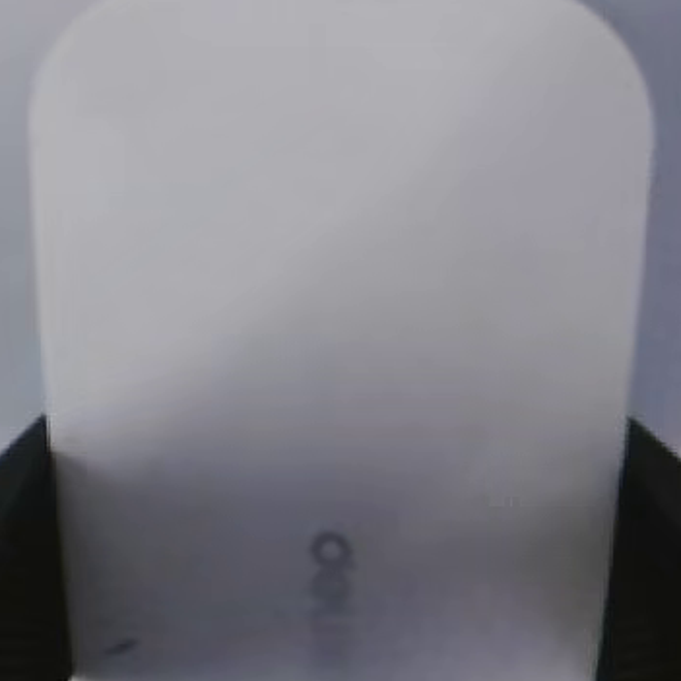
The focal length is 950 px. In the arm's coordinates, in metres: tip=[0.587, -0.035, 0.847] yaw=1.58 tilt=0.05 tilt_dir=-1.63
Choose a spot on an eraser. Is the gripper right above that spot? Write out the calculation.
Eraser: pixel (336, 284)
Going straight down, the gripper lands at: (331, 467)
Offset right in the image ≈ 0.000 m
Offset up in the image ≈ 0.032 m
Image right, in the arm's axes = (cos(yaw), sin(yaw)) = (cos(1.58), sin(1.58)) = (-0.009, 1.000)
Image up, in the arm's axes = (-sin(yaw), cos(yaw)) = (-1.000, -0.009)
Move = offset right × image right + offset up × image up = 0.000 × (-0.009, 1.000) + 0.032 × (-1.000, -0.009) = (-0.032, 0.000) m
Goal = tip + move = (0.587, -0.035) + (-0.032, 0.000) = (0.555, -0.035) m
Length of the move = √((-0.032)² + 0.000²) = 0.032 m
Lined up (within 0.02 m)? 0.032 ≥ 0.02, so no
